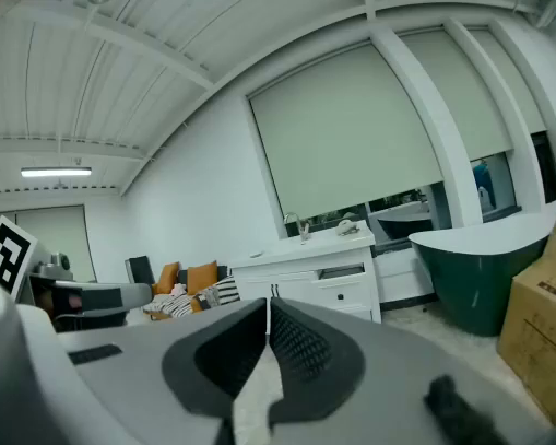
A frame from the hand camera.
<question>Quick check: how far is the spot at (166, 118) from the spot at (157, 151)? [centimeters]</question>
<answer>77.9 centimeters.</answer>
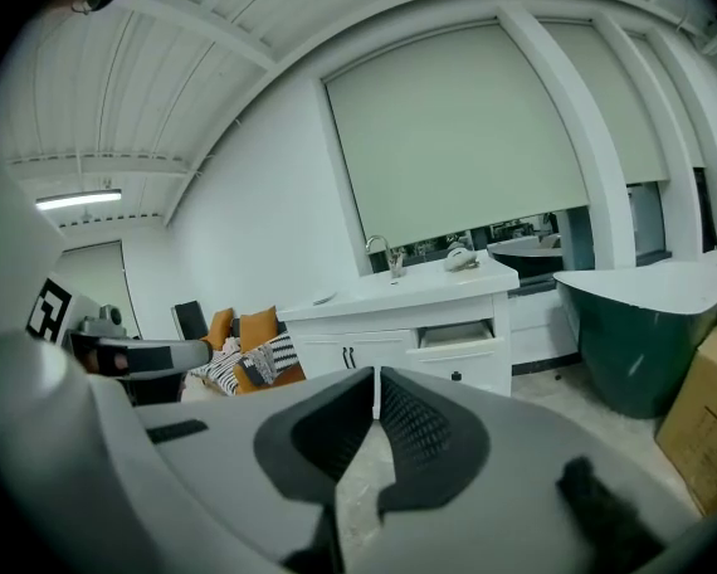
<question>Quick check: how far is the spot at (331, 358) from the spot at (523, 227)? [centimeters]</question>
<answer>177.2 centimeters.</answer>
